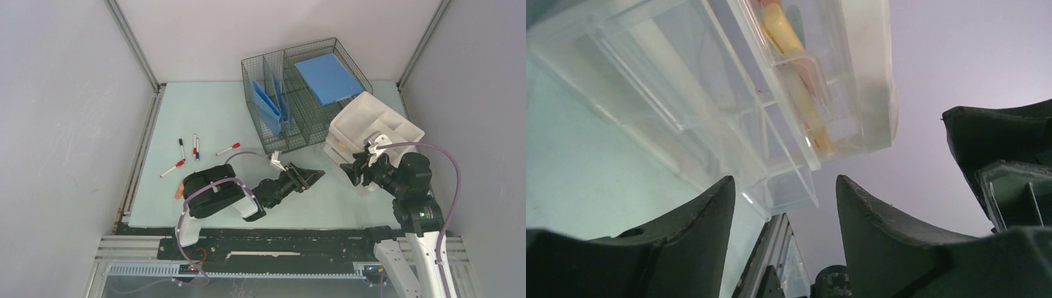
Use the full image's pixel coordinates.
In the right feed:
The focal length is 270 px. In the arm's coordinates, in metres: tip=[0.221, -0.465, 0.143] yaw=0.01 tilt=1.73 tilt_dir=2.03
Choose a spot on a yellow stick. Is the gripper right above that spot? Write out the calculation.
Yellow stick: at (799, 69)
Going straight down, the gripper lands at: (588, 244)
Gap right in the picture: about -0.043 m (measured parallel to the ground, though from here the point appears right of the landing spot)
Gap up in the picture: about 0.099 m
Picture right, in the arm's axes = (cos(yaw), sin(yaw)) = (cos(0.01), sin(0.01)) = (1.000, 0.010)
Picture up, in the arm's axes = (-sin(yaw), cos(yaw)) = (-0.010, 1.000)
Move = gap right * picture right + gap up * picture up = -0.043 * (1.000, 0.010) + 0.099 * (-0.010, 1.000) = (-0.044, 0.099) m
New position = tip + move = (0.221, -0.465) + (-0.044, 0.099) = (0.177, -0.366) m
Length of the move = sqrt((-0.044)^2 + 0.099^2) = 0.108 m
Lined up (within 0.02 m)? 0.108 >= 0.02, so no
